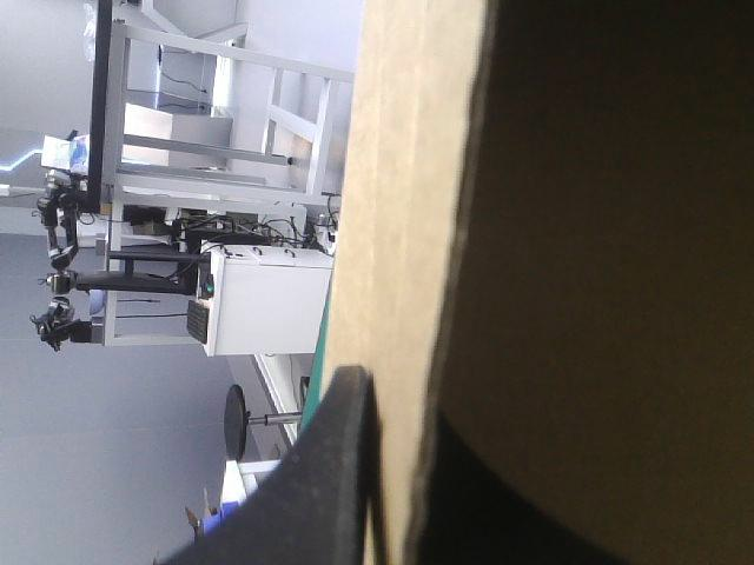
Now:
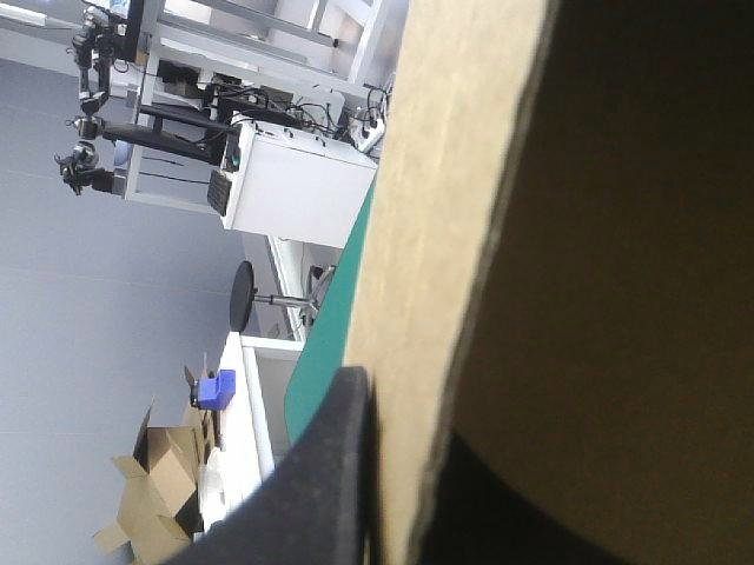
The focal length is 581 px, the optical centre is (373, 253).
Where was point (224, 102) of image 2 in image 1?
[192, 234]
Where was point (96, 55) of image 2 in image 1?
[61, 213]
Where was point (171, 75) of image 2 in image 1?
[138, 218]
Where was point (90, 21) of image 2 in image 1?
[52, 183]
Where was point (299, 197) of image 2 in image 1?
[278, 310]
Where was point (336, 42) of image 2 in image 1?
[290, 160]
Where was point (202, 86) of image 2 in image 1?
[169, 222]
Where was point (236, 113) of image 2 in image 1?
[204, 242]
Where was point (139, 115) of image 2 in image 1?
[110, 262]
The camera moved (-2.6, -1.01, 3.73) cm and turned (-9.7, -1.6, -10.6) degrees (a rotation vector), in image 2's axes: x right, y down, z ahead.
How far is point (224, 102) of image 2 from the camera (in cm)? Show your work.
In image 1: (192, 234)
Lens distortion: small
Corrected for the turn = (192, 234) rotated by (9.7, 1.6, 10.6) degrees = (221, 103)
Shift in x = 221 - 224 = -3 px, too small to triangulate
Depth ~ 285.8 cm
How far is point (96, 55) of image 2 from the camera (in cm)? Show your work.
In image 1: (61, 213)
Lens distortion: small
Corrected for the turn = (61, 213) rotated by (9.7, 1.6, 10.6) degrees = (93, 57)
Shift in x = 93 - 96 = -3 px, too small to triangulate
Depth ~ 264.1 cm
